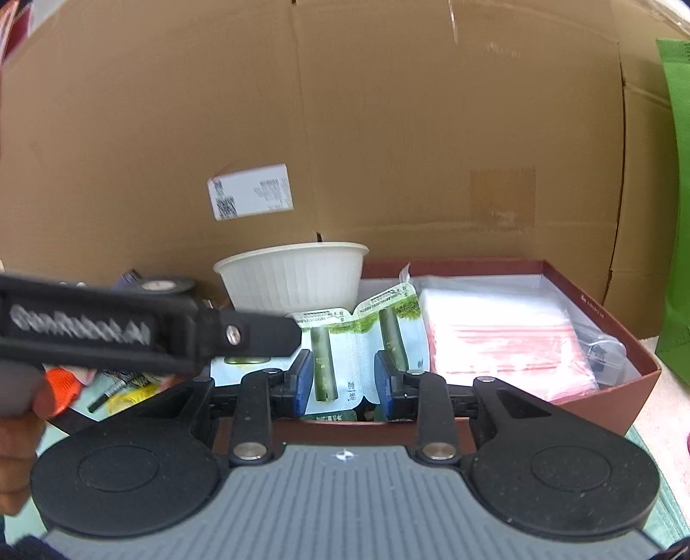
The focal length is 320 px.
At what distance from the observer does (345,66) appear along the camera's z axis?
20.9cm

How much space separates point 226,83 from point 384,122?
0.465ft

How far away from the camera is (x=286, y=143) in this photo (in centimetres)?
24.3

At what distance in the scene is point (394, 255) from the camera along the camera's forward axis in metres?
0.276

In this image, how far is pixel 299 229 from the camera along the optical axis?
0.276 metres

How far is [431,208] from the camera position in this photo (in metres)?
0.254

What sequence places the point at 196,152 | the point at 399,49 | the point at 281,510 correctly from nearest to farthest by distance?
the point at 281,510, the point at 399,49, the point at 196,152

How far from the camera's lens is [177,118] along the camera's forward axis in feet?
0.772

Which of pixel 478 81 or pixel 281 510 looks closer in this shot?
pixel 281 510

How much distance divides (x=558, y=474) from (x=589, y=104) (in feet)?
0.951

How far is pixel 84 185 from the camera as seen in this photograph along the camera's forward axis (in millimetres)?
273

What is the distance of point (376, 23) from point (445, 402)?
26.6cm

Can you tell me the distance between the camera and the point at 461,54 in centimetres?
19.2

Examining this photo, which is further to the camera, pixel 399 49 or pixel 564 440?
pixel 399 49

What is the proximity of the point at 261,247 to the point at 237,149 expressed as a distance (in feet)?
0.306

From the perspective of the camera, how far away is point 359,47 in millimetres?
200

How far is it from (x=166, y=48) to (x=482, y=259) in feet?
1.165

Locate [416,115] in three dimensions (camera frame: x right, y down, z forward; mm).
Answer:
(53, -138, 222)

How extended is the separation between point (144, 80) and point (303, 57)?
166 millimetres

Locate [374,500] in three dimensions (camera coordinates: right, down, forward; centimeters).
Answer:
(0.4, 3.6, 4.6)

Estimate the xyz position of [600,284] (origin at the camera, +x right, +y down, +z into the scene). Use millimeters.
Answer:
(253, -7, 252)

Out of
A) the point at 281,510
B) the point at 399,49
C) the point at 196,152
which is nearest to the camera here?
the point at 281,510

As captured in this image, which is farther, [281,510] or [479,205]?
[479,205]
